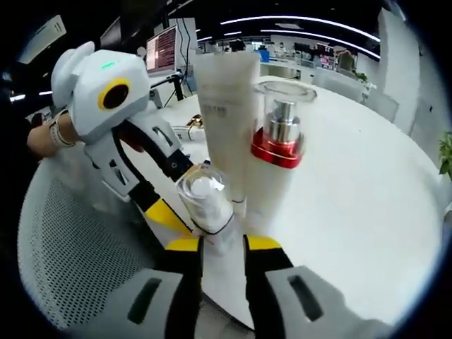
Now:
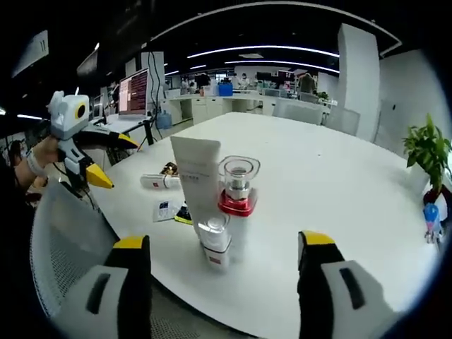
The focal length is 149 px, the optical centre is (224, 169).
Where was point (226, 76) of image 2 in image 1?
[262, 44]
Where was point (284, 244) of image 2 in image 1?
[319, 222]
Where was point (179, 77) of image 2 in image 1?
[212, 43]
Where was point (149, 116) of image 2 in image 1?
[178, 72]
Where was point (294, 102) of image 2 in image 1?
[334, 74]
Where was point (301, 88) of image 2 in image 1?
[340, 65]
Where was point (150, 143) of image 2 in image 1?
[179, 99]
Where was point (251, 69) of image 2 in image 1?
[289, 39]
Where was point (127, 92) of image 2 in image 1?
[154, 51]
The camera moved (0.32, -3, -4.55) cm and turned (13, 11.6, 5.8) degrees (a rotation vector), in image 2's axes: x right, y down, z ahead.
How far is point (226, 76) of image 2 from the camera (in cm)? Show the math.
In image 1: (262, 44)
Lens distortion: too large to triangulate
Depth ≈ 469.3 cm
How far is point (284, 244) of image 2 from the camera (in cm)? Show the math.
In image 1: (319, 222)
Lens distortion: too large to triangulate
Depth ≈ 22.2 cm
